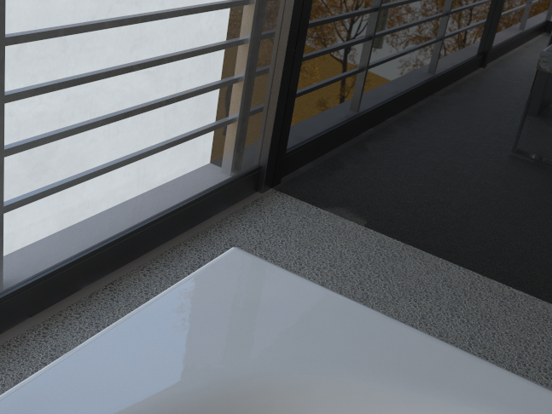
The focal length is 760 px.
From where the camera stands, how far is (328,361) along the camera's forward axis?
1085mm

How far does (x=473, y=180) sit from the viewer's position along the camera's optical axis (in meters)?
2.30

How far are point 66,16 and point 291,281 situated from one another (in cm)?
228

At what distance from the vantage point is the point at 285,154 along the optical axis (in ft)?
8.67

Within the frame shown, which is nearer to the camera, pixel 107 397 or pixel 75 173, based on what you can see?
pixel 107 397

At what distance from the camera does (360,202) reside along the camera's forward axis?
2.54 m

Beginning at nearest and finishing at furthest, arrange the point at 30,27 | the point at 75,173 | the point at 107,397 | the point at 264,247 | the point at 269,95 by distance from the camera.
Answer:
the point at 107,397
the point at 264,247
the point at 30,27
the point at 75,173
the point at 269,95

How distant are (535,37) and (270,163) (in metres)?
1.00

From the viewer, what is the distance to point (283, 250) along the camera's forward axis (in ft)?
7.69

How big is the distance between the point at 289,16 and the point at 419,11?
1.38 ft

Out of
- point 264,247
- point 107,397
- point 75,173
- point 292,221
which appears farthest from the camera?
point 75,173

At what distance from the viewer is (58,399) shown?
0.95 m

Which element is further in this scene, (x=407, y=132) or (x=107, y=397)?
(x=407, y=132)

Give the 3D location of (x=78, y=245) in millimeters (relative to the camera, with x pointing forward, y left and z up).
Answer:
(4890, 1240, -241)

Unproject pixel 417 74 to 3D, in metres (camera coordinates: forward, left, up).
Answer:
(2.29, -0.43, 0.41)

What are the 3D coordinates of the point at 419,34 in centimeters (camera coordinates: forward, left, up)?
(224, -43, 52)

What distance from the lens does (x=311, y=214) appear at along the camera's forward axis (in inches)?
102

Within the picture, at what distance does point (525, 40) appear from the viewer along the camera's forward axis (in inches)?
82.0

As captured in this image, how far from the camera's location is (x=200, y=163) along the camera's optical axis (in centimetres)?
394

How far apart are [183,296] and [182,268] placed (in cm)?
101

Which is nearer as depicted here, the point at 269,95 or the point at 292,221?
the point at 292,221

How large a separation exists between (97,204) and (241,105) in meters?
2.65

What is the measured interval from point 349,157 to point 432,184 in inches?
11.9
